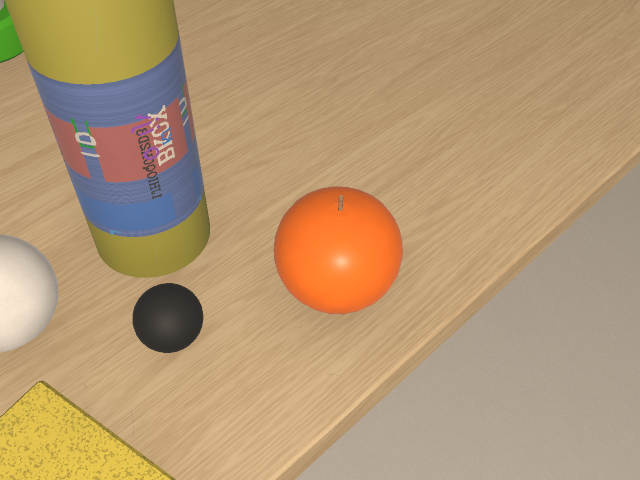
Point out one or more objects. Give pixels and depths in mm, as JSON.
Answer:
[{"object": "ball", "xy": [167, 318], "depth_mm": 368}]

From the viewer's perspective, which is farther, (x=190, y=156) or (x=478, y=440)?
(x=478, y=440)

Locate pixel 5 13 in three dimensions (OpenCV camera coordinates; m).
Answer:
(-0.262, -0.189, 0.562)

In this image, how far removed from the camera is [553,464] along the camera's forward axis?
1225mm

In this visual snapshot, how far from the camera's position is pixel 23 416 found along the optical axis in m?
0.34

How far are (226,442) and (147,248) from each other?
0.415 feet

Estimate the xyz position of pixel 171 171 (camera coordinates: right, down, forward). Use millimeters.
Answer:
(-83, -38, 376)

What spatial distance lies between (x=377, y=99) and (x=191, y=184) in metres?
0.21

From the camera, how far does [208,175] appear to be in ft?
1.61

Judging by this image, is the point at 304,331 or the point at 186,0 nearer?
the point at 304,331

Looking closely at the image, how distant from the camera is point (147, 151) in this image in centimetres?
35.5

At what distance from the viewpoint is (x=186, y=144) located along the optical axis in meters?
0.38

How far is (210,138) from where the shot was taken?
51.7 centimetres

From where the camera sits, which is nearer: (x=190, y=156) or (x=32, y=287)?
(x=32, y=287)

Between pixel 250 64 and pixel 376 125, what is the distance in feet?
0.43

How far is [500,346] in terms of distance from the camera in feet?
4.54

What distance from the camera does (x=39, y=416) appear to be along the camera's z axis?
0.34 m

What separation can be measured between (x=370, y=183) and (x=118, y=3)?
0.24m
